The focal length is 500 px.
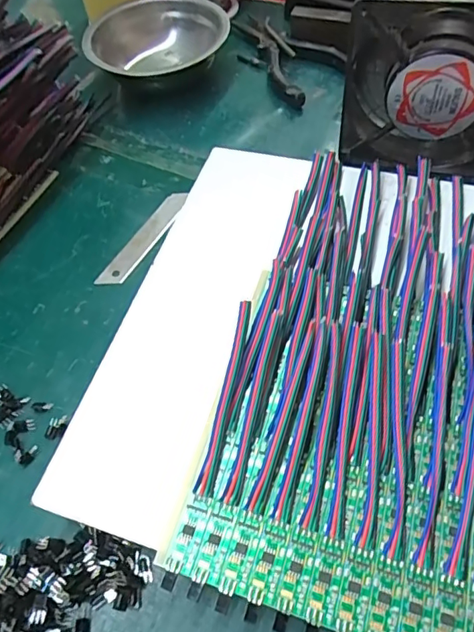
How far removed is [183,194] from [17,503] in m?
0.236

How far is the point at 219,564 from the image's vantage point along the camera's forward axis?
0.691 ft

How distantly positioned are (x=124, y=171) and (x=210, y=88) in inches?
4.87

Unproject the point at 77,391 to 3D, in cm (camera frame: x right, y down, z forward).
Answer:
(-9.6, 4.6, 30.0)

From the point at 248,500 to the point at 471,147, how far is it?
28.6 centimetres

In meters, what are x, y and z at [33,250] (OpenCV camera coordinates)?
(-0.148, -0.047, 0.362)

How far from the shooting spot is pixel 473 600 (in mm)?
196

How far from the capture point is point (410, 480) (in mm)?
223

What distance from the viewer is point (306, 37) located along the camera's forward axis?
1.494ft

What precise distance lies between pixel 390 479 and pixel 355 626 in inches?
2.38

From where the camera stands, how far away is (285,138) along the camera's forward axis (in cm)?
41.0

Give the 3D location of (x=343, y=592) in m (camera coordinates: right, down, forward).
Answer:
(0.043, 0.112, 0.202)

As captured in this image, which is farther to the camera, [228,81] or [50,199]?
[228,81]

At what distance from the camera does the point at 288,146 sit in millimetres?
407

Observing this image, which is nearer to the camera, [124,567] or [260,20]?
[124,567]

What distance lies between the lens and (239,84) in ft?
1.480

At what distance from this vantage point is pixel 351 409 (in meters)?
0.238

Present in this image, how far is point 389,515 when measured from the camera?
0.216m

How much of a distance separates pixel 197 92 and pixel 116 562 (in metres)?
0.382

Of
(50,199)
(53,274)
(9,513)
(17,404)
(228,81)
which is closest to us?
(9,513)

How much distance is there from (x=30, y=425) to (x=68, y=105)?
28.7 centimetres

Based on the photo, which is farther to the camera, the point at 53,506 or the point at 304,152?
the point at 304,152

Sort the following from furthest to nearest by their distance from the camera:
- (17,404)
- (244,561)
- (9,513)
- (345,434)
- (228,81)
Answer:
1. (228,81)
2. (17,404)
3. (9,513)
4. (345,434)
5. (244,561)
